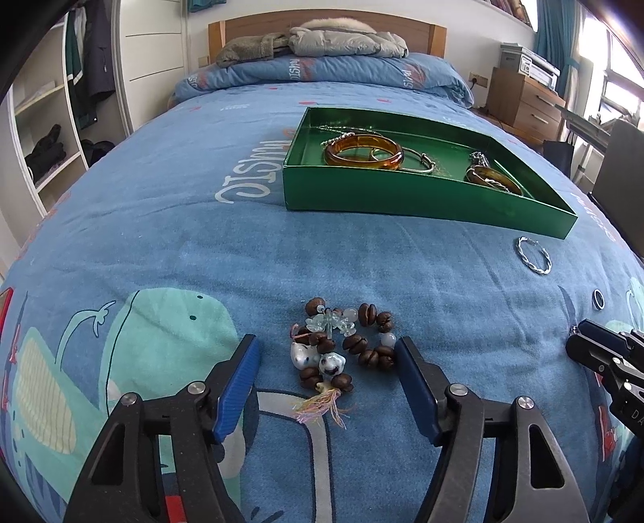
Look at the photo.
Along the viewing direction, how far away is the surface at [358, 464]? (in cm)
8cm.
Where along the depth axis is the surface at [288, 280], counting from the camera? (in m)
0.14m.
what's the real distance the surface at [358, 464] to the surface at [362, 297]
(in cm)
8cm.
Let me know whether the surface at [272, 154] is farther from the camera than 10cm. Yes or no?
Yes.
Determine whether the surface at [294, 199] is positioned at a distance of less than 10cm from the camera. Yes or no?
No.
